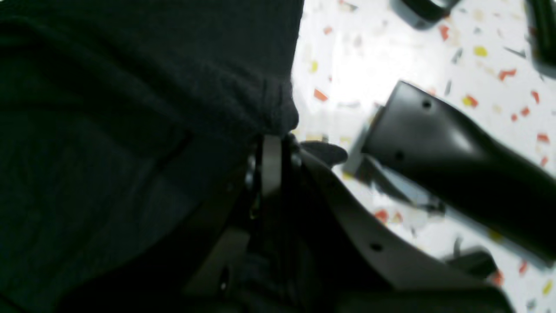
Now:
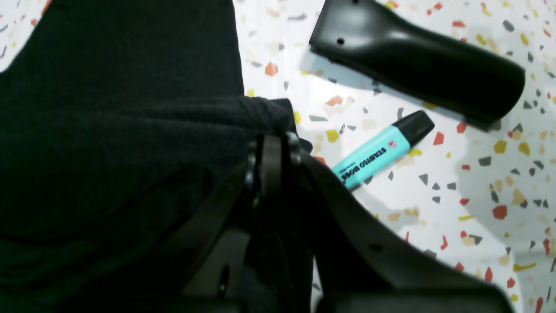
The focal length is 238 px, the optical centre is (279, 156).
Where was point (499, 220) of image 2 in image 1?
out of view
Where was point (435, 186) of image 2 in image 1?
out of view
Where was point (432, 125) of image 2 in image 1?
[495, 270]
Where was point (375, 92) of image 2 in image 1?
[429, 210]
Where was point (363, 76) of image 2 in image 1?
[418, 188]
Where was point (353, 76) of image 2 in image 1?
[406, 186]
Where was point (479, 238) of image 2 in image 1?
out of view
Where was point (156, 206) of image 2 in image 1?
out of view
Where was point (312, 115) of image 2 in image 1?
hidden
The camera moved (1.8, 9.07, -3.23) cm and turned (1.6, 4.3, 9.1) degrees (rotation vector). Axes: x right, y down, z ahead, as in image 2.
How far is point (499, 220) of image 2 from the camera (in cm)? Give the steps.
In image 1: out of view, so can't triangulate
Estimated depth ≈ 20.9 cm
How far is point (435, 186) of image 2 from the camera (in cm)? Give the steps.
In image 1: out of view, so can't triangulate
Estimated depth ≈ 21.4 cm
